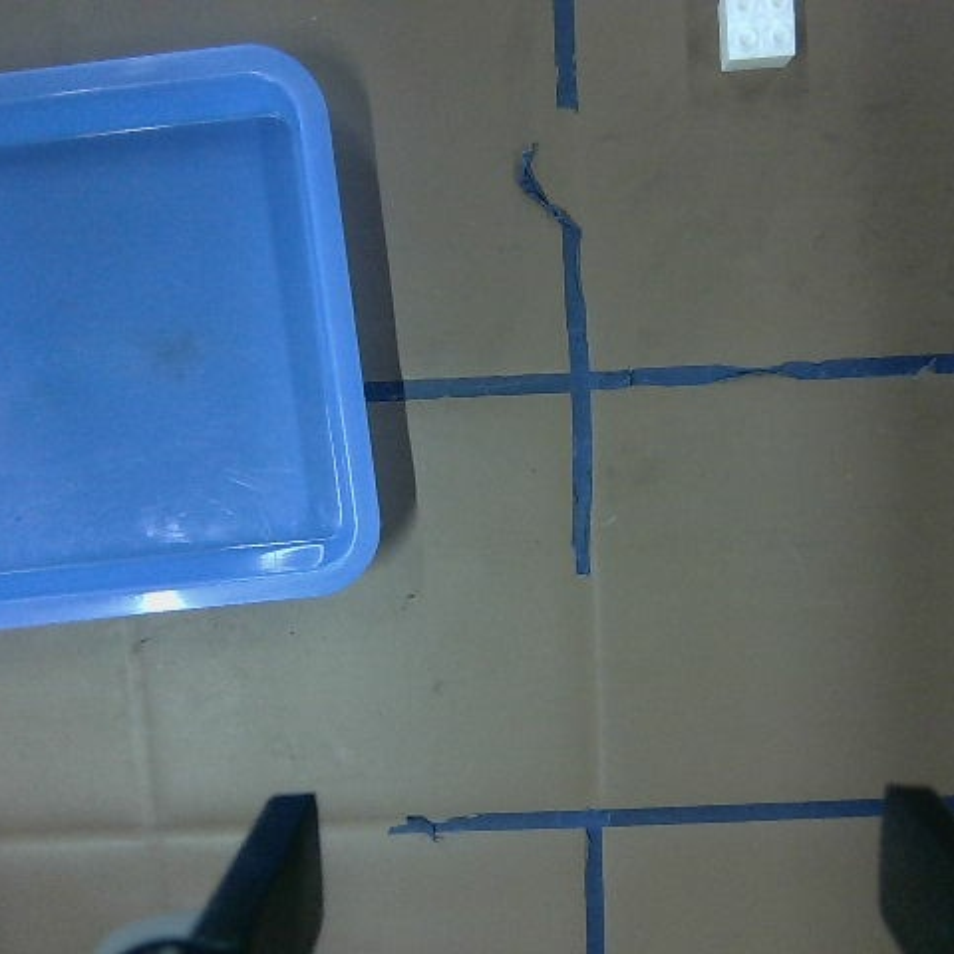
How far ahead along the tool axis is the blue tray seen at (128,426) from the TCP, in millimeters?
329 millimeters in the pointing direction.
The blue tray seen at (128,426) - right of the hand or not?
No.
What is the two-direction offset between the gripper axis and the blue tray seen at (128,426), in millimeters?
Shift 221 millimeters left and 48 millimeters up.
